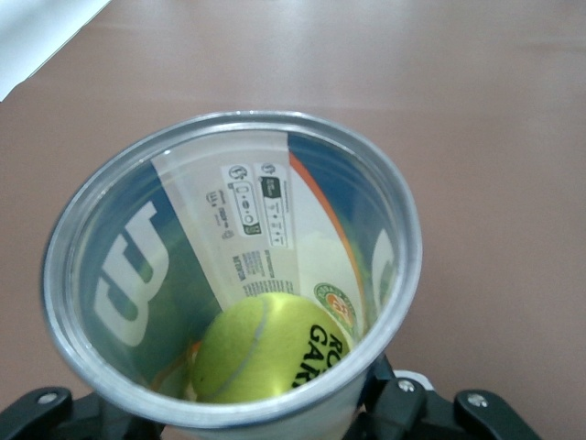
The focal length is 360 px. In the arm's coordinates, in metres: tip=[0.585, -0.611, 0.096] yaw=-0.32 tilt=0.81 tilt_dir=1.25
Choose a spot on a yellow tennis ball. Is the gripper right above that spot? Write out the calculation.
Yellow tennis ball: at (273, 341)
Where the gripper would land: (273, 358)
Offset right in the picture ≈ 0.001 m
Offset up in the picture ≈ -0.003 m
Picture right, in the arm's axes = (cos(yaw), sin(yaw)) = (cos(-0.32), sin(-0.32)) = (0.949, -0.315)
Picture up, in the arm's axes = (-sin(yaw), cos(yaw)) = (0.315, 0.949)
Move = offset right · picture right + offset up · picture up = 0.001 · (0.949, -0.315) + (-0.003) · (0.315, 0.949) = (0.000, -0.003) m
Goal = tip + move = (0.585, -0.611) + (0.000, -0.003) = (0.585, -0.614) m
Length of the move = √(0.000² + (-0.003)²) = 0.003 m
Lined up (within 0.02 m)? 0.003 < 0.02, so yes
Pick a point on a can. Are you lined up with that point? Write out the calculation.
Can: at (224, 208)
Where the gripper would land: (273, 358)
Offset right in the picture ≈ -0.020 m
Offset up in the picture ≈ 0.043 m
Picture right, in the arm's axes = (cos(yaw), sin(yaw)) = (cos(-0.32), sin(-0.32)) = (0.949, -0.315)
Picture up, in the arm's axes = (-sin(yaw), cos(yaw)) = (0.315, 0.949)
Move = offset right · picture right + offset up · picture up = -0.020 · (0.949, -0.315) + 0.043 · (0.315, 0.949) = (-0.005, 0.047) m
Goal = tip + move = (0.585, -0.611) + (-0.005, 0.047) = (0.580, -0.564) m
Length of the move = √((-0.005)² + 0.047²) = 0.047 m
Lined up (within 0.02 m)? 0.047 ≥ 0.02, so no
